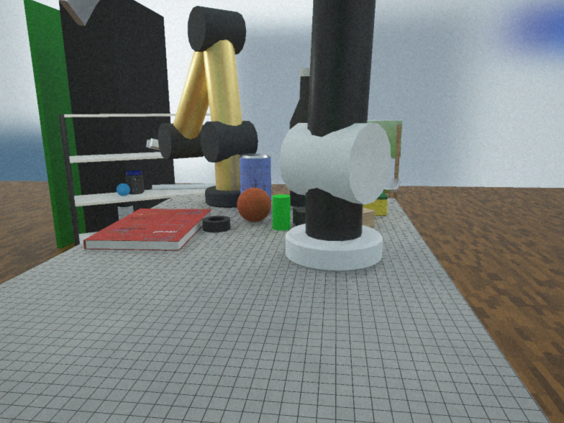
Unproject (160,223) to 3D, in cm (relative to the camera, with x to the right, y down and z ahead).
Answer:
(-21.8, 2.1, 75.0)

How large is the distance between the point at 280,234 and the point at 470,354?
0.413m

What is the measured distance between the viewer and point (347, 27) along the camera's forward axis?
517 millimetres

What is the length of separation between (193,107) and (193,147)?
0.109 meters

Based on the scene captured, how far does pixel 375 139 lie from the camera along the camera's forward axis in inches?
21.60

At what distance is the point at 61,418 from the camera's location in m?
0.290

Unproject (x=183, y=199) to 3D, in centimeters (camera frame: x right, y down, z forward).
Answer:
(-24.5, -3.0, 103.9)

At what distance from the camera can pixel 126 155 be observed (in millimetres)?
1828

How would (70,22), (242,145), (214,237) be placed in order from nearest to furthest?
(214,237) < (242,145) < (70,22)

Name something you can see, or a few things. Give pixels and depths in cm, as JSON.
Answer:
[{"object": "ball", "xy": [254, 204], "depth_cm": 78.0}, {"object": "cylinder", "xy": [281, 212], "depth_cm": 74.6}, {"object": "book", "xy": [149, 230], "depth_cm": 70.3}]

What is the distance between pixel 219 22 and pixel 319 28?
1.442ft

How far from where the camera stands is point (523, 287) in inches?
86.11

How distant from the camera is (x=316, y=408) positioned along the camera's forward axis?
297mm

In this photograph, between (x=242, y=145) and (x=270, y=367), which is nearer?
(x=270, y=367)

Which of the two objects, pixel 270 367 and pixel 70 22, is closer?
pixel 270 367

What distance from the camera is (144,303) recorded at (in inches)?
18.38

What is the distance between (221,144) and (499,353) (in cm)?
68.4

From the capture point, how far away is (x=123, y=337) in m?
0.394
